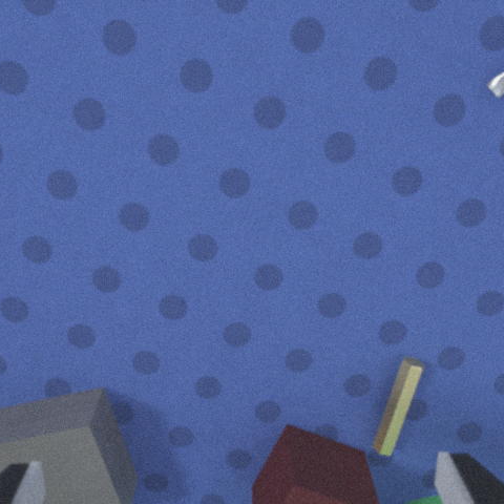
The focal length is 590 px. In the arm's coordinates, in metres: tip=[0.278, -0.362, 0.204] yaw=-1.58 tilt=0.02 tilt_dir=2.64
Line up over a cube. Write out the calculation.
Cube: at (313, 473)
Spot straight below the gripper: (239, 282)
Gap right in the image ≈ 0.028 m
Gap up in the image ≈ -0.071 m
Image right, in the arm's axes = (cos(yaw), sin(yaw)) = (cos(-1.58), sin(-1.58)) = (-0.009, -1.000)
Image up, in the arm's axes = (-sin(yaw), cos(yaw)) = (1.000, -0.009)
Move = gap right × image right + gap up × image up = 0.028 × (-0.009, -1.000) + (-0.071) × (1.000, -0.009) = (-0.071, -0.027) m
New position = tip + move = (0.278, -0.362) + (-0.071, -0.027) = (0.207, -0.389) m
Length of the move = √((-0.071)² + (-0.027)²) = 0.076 m
Lined up already (within 0.02 m)? 0.076 ≥ 0.02, so no
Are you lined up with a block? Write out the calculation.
Block: at (28, 434)
Spot straight below the gripper: (239, 282)
Gap right in the image ≈ -0.084 m
Gap up in the image ≈ -0.053 m
Image right, in the arm's axes = (cos(yaw), sin(yaw)) = (cos(-1.58), sin(-1.58)) = (-0.009, -1.000)
Image up, in the arm's axes = (-sin(yaw), cos(yaw)) = (1.000, -0.009)
Move = gap right × image right + gap up × image up = -0.084 × (-0.009, -1.000) + (-0.053) × (1.000, -0.009) = (-0.052, 0.084) m
New position = tip + move = (0.278, -0.362) + (-0.052, 0.084) = (0.226, -0.278) m
Length of the move = √((-0.052)² + 0.084²) = 0.099 m
Lined up (within 0.02 m)? 0.099 ≥ 0.02, so no
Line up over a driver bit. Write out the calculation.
Driver bit: at (398, 405)
Spot straight below the gripper: (239, 282)
Gap right in the image ≈ 0.065 m
Gap up in the image ≈ -0.053 m
Image right, in the arm's axes = (cos(yaw), sin(yaw)) = (cos(-1.58), sin(-1.58)) = (-0.009, -1.000)
Image up, in the arm's axes = (-sin(yaw), cos(yaw)) = (1.000, -0.009)
Move = gap right × image right + gap up × image up = 0.065 × (-0.009, -1.000) + (-0.053) × (1.000, -0.009) = (-0.054, -0.065) m
New position = tip + move = (0.278, -0.362) + (-0.054, -0.065) = (0.224, -0.427) m
Length of the move = √((-0.054)² + (-0.065)²) = 0.085 m
Lined up already (within 0.02 m)? 0.085 ≥ 0.02, so no
